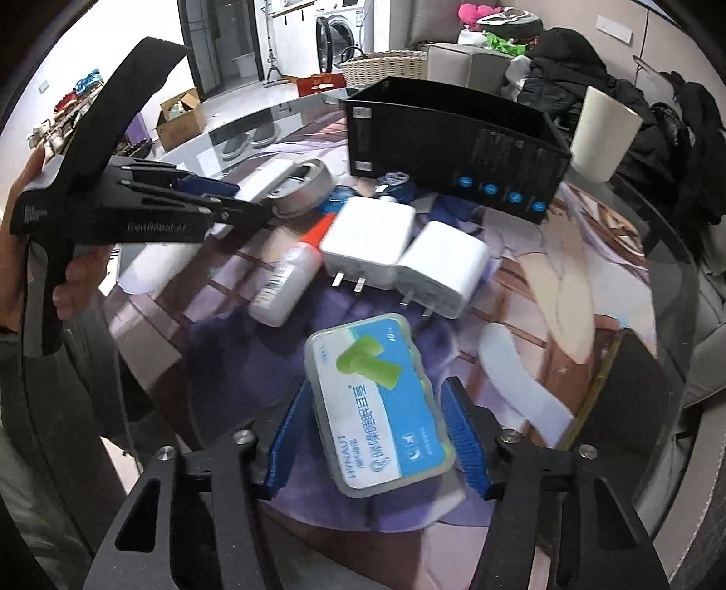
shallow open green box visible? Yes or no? No.
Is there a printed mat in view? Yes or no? Yes.
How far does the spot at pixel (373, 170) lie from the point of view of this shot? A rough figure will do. 21 centimetres.
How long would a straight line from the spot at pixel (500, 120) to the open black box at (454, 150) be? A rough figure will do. 10 centimetres.
